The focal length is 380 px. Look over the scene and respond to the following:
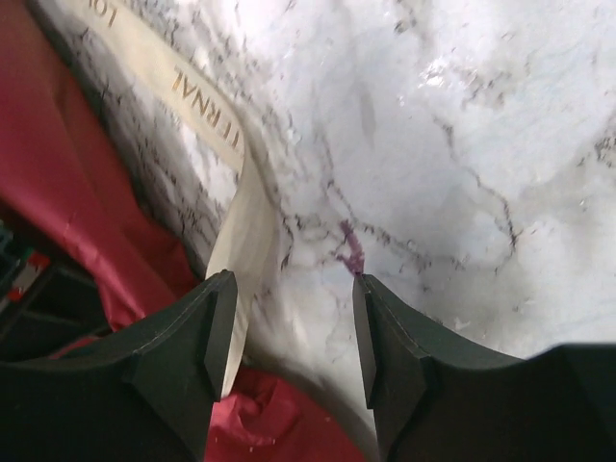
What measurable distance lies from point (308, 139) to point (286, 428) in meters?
0.128

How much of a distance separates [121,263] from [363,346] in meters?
0.103

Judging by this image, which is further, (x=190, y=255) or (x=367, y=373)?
(x=190, y=255)

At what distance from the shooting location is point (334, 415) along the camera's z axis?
18.8 cm

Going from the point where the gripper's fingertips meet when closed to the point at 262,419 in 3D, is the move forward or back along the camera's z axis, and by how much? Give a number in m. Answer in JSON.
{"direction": "forward", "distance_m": 0.021}

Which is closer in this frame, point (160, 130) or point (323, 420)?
point (323, 420)

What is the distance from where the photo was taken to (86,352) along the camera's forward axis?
0.235 feet

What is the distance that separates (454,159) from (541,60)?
0.126 ft

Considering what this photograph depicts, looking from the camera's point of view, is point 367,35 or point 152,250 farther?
point 152,250

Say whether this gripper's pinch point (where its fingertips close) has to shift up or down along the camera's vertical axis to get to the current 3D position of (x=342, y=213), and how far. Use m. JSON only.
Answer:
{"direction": "up", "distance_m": 0.028}

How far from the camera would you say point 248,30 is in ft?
0.519

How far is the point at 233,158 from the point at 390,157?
76 millimetres

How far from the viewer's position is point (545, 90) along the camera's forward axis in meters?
0.117

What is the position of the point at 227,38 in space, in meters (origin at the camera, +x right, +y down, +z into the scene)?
(-0.037, -0.086, 0.164)

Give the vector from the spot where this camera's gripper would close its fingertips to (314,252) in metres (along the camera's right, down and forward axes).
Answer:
(0.008, -0.011, 0.021)

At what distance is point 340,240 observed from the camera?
163 millimetres

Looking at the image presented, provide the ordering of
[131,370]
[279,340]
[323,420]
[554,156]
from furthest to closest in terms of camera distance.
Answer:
1. [279,340]
2. [323,420]
3. [554,156]
4. [131,370]

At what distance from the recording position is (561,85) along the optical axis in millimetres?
114

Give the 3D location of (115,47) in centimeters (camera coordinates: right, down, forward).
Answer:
(-10.3, -9.9, 19.6)

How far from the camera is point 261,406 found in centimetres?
17.3

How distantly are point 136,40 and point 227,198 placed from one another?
0.093 meters

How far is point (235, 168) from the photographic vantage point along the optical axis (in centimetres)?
17.9

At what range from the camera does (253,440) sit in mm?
167

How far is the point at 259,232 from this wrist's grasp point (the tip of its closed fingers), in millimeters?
38

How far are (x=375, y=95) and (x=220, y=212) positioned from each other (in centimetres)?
9.5

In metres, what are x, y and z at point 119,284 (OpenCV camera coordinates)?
(-0.078, 0.020, 0.152)

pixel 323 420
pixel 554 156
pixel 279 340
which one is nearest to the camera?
pixel 554 156
